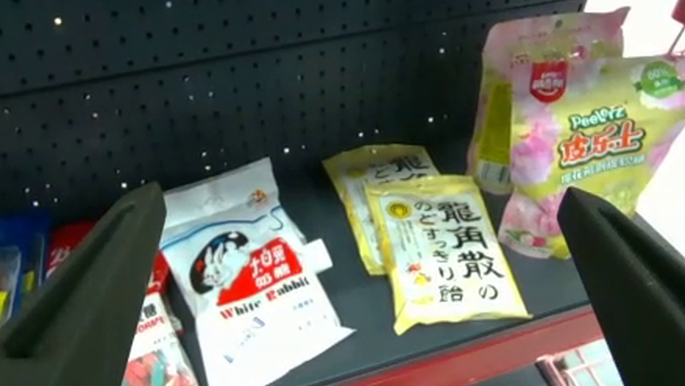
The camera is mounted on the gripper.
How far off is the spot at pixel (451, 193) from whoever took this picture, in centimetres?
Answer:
58.1
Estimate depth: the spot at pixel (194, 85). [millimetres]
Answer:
532
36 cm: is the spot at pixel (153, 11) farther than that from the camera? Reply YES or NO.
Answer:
YES
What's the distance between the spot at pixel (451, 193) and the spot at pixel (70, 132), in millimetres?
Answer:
408
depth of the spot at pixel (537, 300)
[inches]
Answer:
19.9
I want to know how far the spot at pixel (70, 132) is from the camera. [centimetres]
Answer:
51.4
